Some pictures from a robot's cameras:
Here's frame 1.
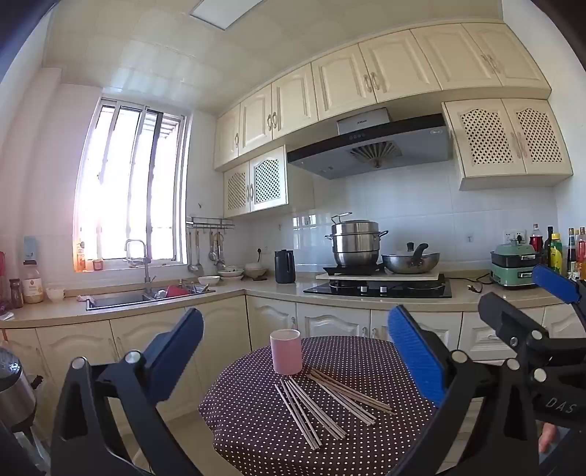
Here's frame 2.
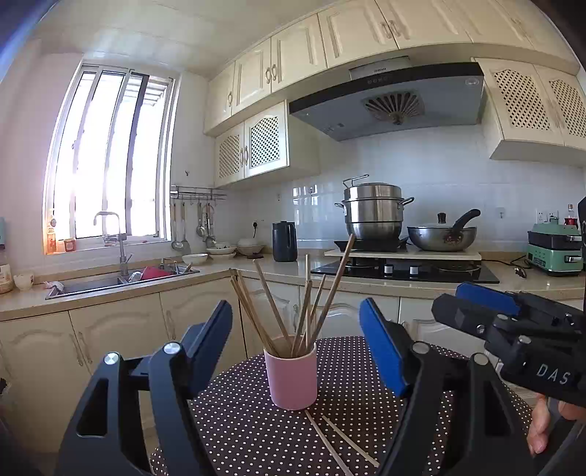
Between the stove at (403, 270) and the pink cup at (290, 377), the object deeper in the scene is the stove.
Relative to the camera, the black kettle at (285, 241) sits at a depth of 1.26 m.
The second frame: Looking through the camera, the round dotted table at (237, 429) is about 0.25 m away.
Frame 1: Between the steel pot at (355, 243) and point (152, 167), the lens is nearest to the steel pot at (355, 243).
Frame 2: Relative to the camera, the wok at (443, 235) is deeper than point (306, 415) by 0.40 m.
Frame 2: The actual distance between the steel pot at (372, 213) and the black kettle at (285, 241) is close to 0.54 m.
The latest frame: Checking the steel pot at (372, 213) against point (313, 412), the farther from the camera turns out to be the steel pot at (372, 213).
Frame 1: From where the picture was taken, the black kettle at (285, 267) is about 1.52 m away.
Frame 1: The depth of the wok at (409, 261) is 0.93 m.
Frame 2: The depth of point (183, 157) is 1.42 m.
